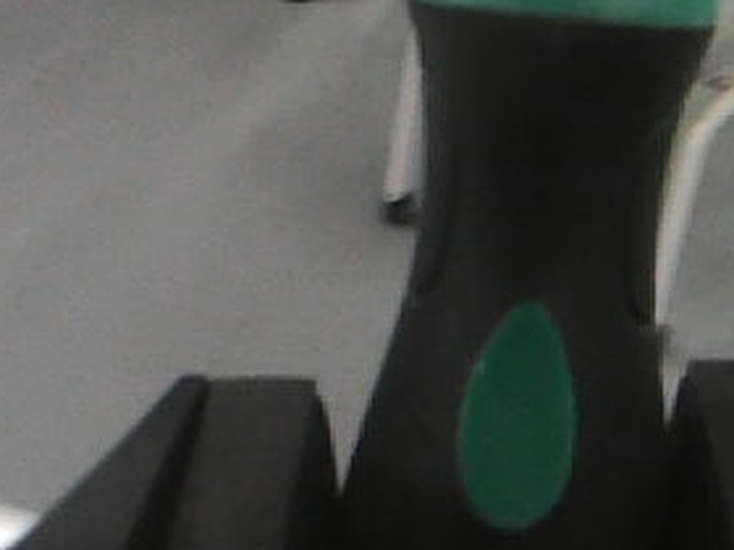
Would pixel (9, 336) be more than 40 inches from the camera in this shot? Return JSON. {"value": true}
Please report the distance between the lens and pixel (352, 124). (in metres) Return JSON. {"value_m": 2.134}
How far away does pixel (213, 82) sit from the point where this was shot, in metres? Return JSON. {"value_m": 2.236}
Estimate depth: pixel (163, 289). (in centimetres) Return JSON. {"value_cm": 181.5}
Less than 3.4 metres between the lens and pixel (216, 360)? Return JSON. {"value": true}
